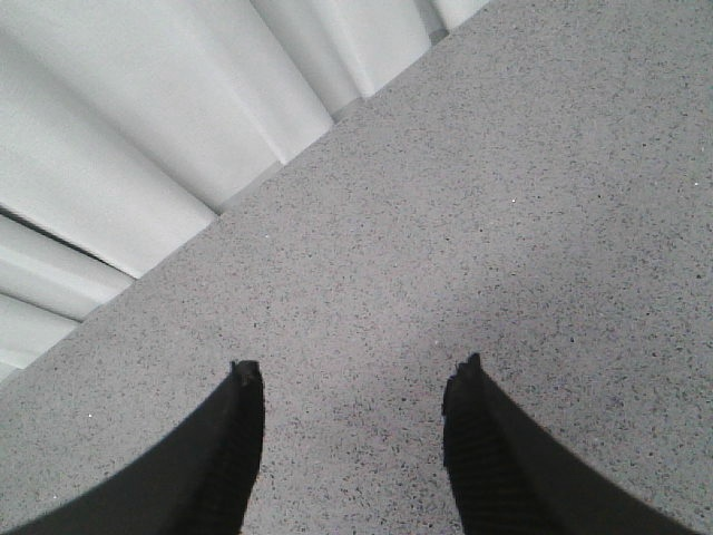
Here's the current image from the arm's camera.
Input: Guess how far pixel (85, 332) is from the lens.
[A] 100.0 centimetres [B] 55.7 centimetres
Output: [B]
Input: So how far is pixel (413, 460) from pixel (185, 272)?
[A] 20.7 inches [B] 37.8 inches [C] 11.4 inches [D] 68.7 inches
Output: [C]
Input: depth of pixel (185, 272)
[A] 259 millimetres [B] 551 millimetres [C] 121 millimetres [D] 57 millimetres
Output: [B]
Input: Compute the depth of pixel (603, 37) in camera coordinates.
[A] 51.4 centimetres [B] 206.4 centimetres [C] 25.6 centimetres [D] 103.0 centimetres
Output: [A]
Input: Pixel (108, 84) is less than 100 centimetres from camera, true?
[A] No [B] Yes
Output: [B]
